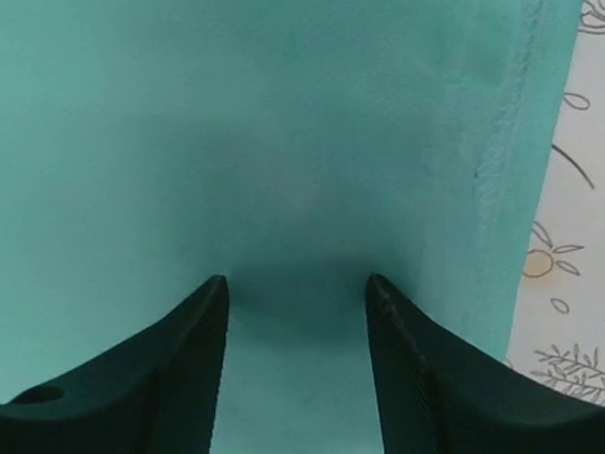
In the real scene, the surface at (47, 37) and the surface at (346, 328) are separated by 10.5 centimeters, point to point.
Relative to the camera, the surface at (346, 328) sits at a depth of 15.8 centimeters.
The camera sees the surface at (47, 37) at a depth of 13.3 centimeters.
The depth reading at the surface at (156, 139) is 14.1 centimeters.
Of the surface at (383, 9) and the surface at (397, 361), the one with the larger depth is the surface at (383, 9).
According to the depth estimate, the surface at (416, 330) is 10.5 centimeters from the camera.
